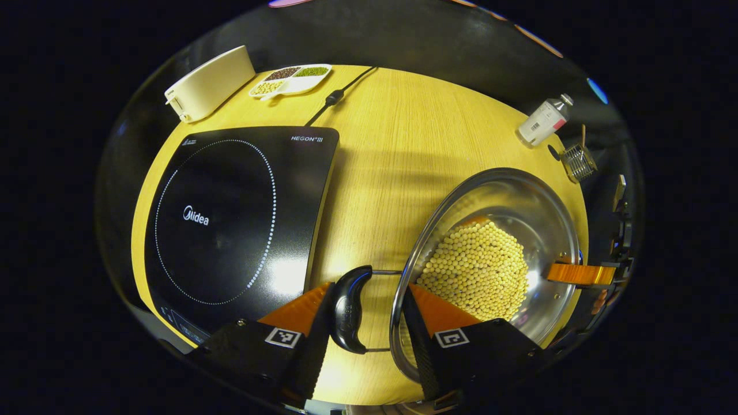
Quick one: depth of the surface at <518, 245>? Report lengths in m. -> approx. 0.189 m
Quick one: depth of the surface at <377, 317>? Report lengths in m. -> approx. 0.159 m
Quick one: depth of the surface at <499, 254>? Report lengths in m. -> approx. 0.183 m
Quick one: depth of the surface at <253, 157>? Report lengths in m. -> approx. 0.151 m
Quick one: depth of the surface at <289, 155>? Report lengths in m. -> approx. 0.155 m
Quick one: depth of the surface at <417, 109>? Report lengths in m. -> approx. 0.263 m
